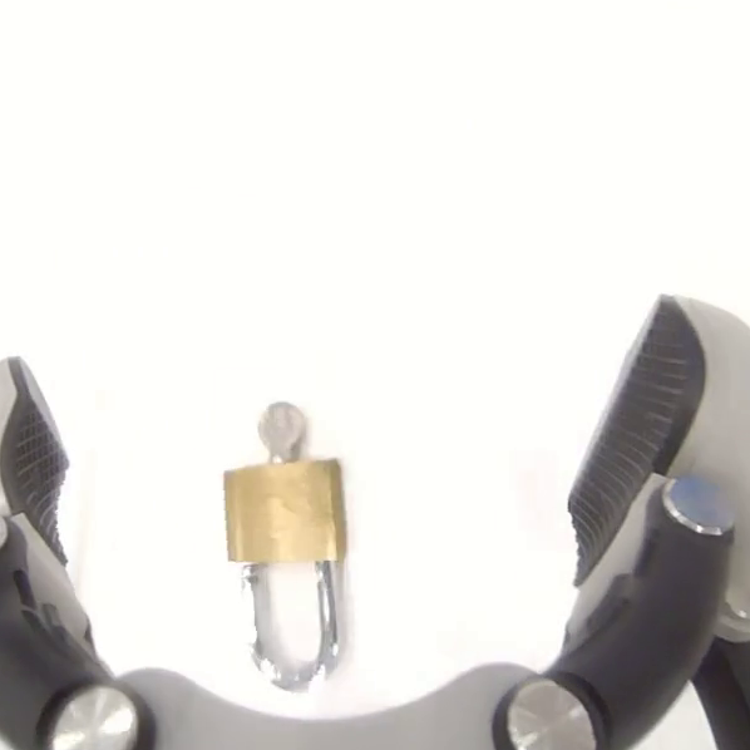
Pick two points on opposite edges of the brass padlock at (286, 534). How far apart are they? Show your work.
Physical span ≈ 10.0 cm
Opposite edges: (276, 403), (298, 690)
Apparent span = √((298 − 276)² + (690 − 403)²) = 288 px
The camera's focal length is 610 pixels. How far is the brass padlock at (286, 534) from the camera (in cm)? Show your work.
Depth = focal length × physical span / apparent span = 610 × 10.0 / 288 = 21.2 cm
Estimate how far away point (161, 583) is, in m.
0.242
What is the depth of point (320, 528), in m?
0.202
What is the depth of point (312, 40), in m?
0.246
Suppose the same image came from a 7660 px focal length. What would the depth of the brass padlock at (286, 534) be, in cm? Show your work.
Depth = focal length × physical span / apparent span = 7660 × 10.0 / 288 = 266.0 cm
